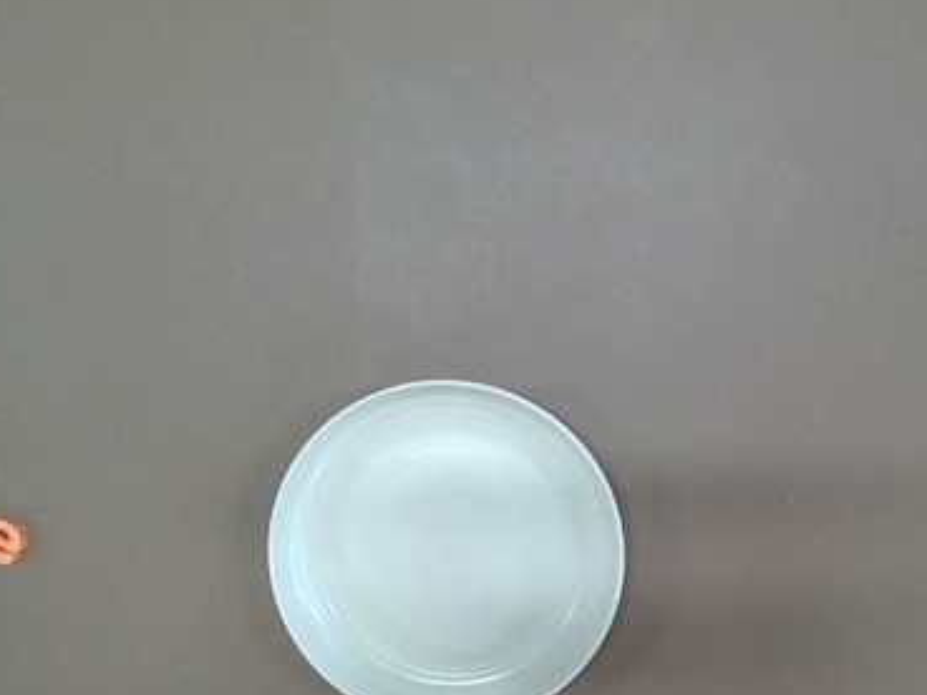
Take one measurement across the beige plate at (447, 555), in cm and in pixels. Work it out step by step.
Actual size ≈ 20.0 cm
Edges: (268, 553), (625, 553)
Size in the image = 625 − 268 = 357 px
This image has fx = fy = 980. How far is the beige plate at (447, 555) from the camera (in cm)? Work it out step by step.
Depth = focal length × actual size ÷ size in the image = 980 × 20.0 ÷ 357 = 54.9 cm
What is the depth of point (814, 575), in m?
0.56
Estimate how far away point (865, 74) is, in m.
0.52
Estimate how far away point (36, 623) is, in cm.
57.8
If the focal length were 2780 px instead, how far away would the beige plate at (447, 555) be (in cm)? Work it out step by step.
Depth = focal length × actual size ÷ size in the image = 2780 × 20.0 ÷ 357 = 155.7 cm
